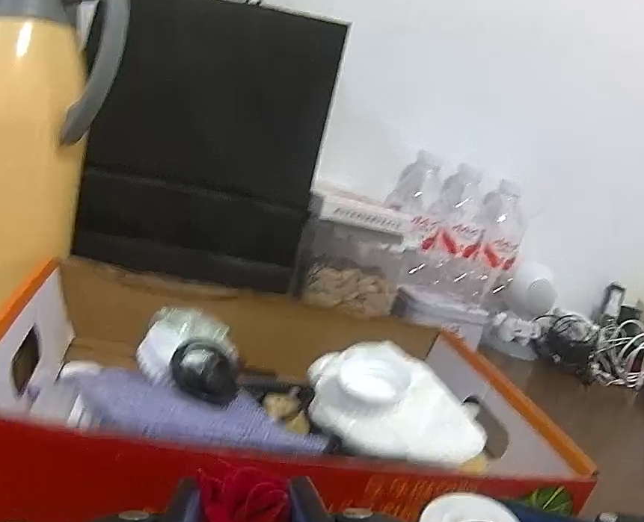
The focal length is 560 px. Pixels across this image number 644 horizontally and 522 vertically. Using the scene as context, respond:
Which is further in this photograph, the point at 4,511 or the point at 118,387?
the point at 118,387

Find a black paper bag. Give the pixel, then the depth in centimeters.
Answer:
(209,139), 53.6 centimeters

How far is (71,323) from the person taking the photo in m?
0.395

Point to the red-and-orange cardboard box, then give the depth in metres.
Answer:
(130,473), 0.196 metres

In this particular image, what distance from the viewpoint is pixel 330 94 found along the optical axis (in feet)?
1.779

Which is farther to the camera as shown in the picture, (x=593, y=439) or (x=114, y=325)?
(x=593, y=439)

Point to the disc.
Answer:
(463, 514)

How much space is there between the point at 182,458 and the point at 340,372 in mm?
120

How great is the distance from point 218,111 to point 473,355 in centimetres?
32.8

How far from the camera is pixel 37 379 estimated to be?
30.1 cm

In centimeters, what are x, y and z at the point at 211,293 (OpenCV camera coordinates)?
(-8.3, 2.4, 41.5)

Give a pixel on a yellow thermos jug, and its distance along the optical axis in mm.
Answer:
(3, 168), 354 mm

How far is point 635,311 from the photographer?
2.651 feet

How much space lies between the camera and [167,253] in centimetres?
54.4

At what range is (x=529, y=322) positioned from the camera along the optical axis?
0.760 m

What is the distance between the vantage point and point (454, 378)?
0.428 metres

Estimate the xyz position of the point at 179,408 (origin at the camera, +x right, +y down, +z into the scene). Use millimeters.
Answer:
(-65, 67, 242)

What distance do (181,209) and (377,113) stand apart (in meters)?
0.287

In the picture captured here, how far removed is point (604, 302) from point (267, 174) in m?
0.608

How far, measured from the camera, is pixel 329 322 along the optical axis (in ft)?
1.457

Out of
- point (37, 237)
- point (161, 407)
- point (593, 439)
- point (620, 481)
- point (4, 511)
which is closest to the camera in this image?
point (4, 511)
